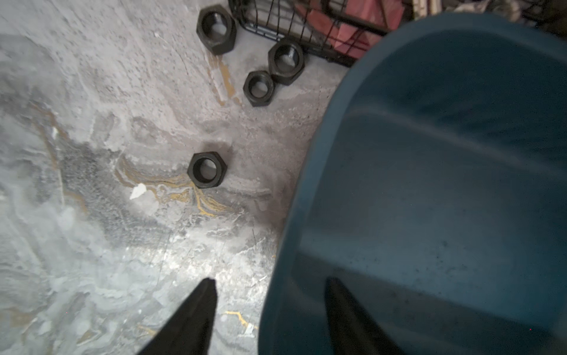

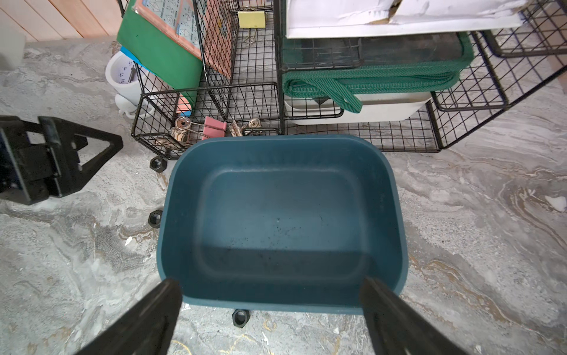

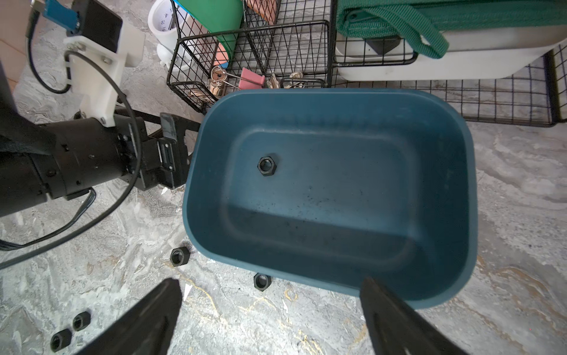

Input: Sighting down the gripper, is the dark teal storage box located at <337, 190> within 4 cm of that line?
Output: no
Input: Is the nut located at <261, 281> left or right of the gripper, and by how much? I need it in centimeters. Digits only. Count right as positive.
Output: -1.4
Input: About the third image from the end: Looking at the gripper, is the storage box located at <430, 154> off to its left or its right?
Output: right
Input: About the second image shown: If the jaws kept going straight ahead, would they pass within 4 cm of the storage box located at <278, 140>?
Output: yes
